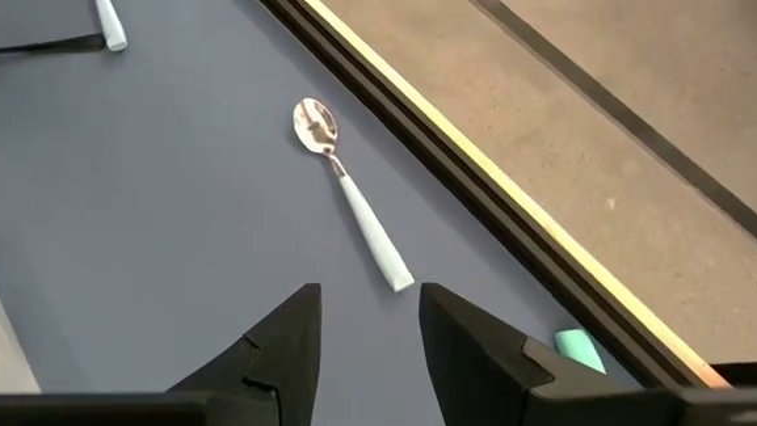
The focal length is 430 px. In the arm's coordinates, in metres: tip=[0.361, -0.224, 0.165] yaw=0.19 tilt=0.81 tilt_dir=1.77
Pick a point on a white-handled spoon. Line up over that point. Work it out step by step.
White-handled spoon: pixel (349, 197)
Spot straight below the gripper: (361, 384)
Offset right in the image ≈ -0.006 m
Offset up in the image ≈ 0.120 m
Image right, in the arm's axes = (cos(yaw), sin(yaw)) = (cos(0.19), sin(0.19)) = (0.982, 0.189)
Image up, in the arm's axes = (-sin(yaw), cos(yaw)) = (-0.189, 0.982)
Move = offset right × image right + offset up × image up = -0.006 × (0.982, 0.189) + 0.120 × (-0.189, 0.982) = (-0.029, 0.117) m
Goal = tip + move = (0.361, -0.224) + (-0.029, 0.117) = (0.332, -0.107) m
Length of the move = √((-0.029)² + 0.117²) = 0.121 m
Already lined up (within 0.02 m)? 0.121 ≥ 0.02, so no
